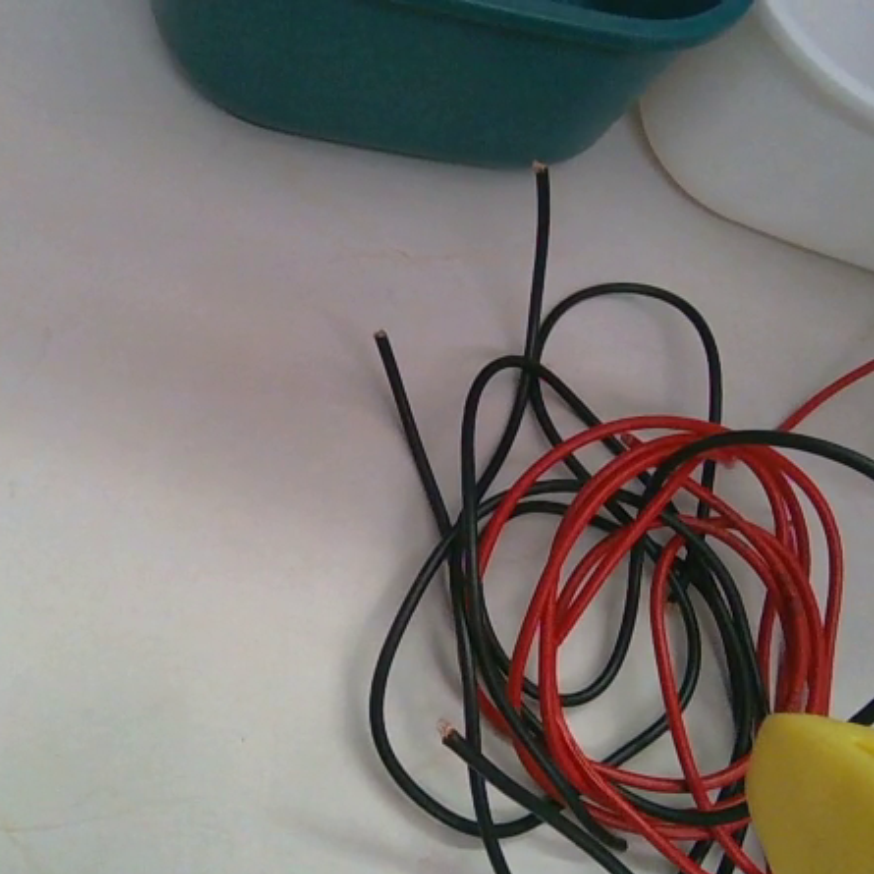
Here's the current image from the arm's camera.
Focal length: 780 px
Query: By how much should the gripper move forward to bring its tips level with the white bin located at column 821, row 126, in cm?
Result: Around 15.8 centimeters to go.
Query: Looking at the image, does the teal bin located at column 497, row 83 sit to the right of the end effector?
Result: Yep
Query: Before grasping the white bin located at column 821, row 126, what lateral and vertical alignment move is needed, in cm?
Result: It needs 12.5 centimeters right and 6.6 centimeters up.
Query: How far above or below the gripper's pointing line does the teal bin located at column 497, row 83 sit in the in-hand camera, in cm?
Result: Move 7.6 centimeters up.
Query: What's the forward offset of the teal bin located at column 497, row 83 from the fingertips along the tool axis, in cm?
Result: Around 14.4 centimeters forward.
